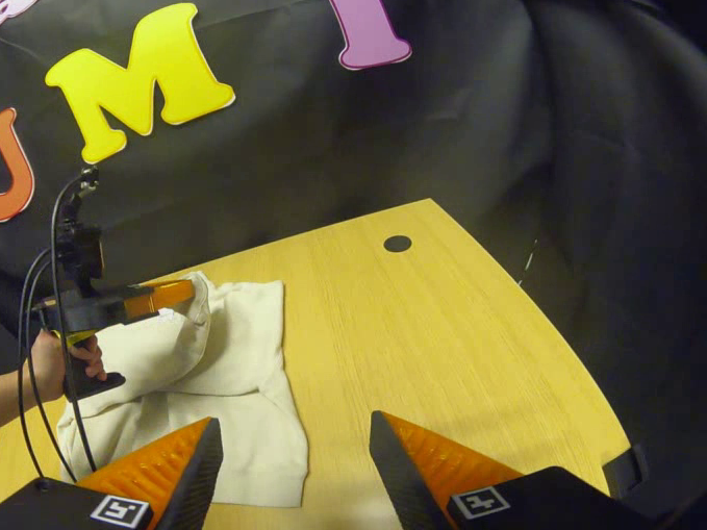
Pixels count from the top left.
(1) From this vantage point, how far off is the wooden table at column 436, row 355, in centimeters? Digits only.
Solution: 42.7
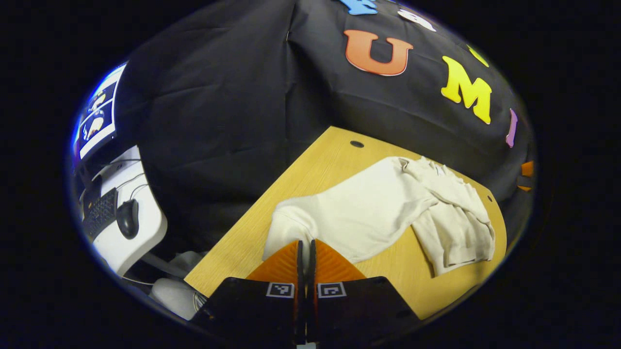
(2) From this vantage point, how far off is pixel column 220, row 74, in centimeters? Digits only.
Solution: 38.1
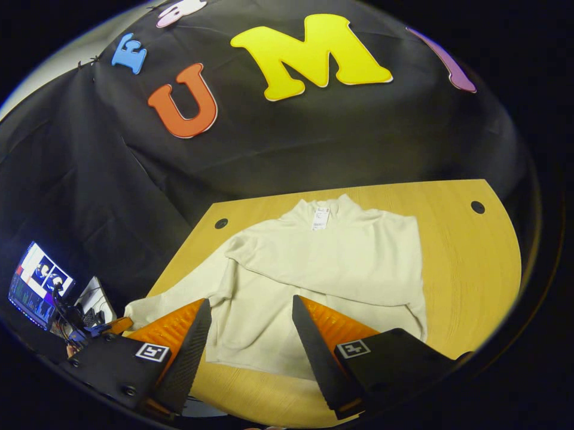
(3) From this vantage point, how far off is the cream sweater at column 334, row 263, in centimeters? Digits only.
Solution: 39.1
